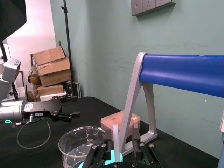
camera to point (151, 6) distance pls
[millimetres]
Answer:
691
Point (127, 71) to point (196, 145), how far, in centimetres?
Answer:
60.0
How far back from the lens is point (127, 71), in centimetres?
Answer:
100.4
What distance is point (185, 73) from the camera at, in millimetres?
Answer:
263
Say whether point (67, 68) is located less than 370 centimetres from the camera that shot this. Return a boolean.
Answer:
True
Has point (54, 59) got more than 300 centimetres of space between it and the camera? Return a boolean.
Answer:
False
